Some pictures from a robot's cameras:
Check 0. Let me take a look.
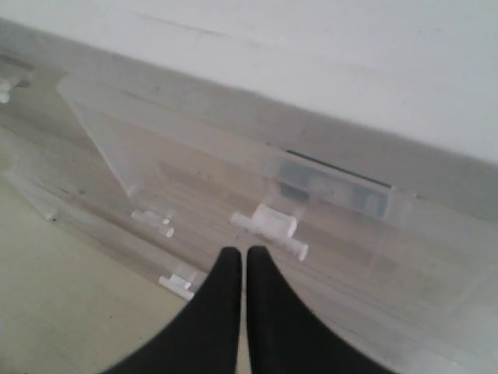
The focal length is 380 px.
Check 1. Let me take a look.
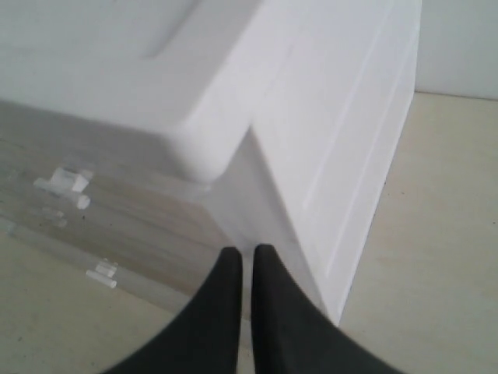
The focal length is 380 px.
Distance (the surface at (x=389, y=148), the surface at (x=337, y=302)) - 5.2 inches
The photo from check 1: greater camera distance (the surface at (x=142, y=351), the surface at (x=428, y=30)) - the surface at (x=428, y=30)
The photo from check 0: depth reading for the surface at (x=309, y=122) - 3.7 inches
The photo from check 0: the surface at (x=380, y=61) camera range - 3.8 inches
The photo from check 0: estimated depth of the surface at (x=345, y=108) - 3.6 inches
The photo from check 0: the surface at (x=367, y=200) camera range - 4.8 inches
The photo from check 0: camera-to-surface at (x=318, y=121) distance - 3.7 inches
